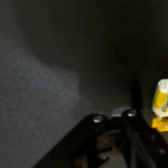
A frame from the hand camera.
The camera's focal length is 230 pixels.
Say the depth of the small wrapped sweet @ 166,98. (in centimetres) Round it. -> Around 15 cm.
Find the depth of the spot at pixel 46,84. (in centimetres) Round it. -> Approximately 17 cm.
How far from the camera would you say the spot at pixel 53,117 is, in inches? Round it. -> Looks like 7 in.
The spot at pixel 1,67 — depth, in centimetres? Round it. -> 17 cm.
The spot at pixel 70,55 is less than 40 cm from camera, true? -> Yes
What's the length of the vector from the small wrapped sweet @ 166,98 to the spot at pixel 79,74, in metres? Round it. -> The distance is about 0.06 m.
